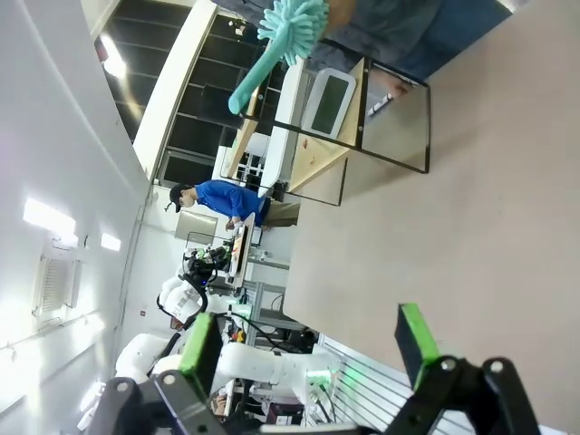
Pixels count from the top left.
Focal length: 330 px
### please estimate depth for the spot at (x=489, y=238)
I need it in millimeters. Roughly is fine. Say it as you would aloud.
four hundred two millimetres

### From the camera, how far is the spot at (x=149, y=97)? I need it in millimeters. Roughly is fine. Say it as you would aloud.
six thousand fifty-eight millimetres

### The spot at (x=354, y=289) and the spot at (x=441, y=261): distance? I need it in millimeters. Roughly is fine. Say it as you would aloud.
two hundred ninety-seven millimetres

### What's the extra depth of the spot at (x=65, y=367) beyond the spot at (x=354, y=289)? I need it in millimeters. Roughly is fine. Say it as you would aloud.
two thousand one hundred thirty-four millimetres

